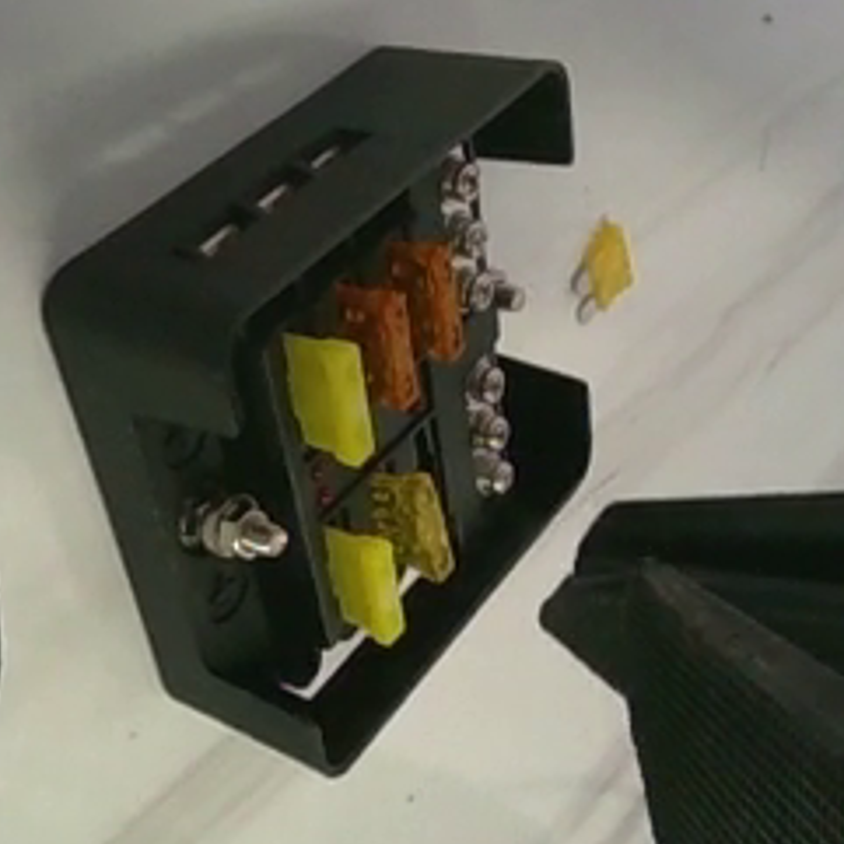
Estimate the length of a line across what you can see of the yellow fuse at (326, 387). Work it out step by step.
True size ~ 1.7 cm
Edges: (320, 343), (338, 457)
Size in pixels = sqrt((338 - 320)**2 + (457 - 343)**2) = 115 px
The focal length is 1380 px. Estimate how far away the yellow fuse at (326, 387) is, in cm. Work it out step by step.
Distance = focal length * true size / size in pixels = 1380 * 1.7 / 115 = 20.4 cm
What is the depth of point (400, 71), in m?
0.218
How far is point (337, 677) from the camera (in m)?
0.220
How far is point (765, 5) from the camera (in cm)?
35.7
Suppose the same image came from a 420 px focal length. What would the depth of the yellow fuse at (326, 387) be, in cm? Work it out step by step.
Distance = focal length * true size / size in pixels = 420 * 1.7 / 115 = 6.2 cm
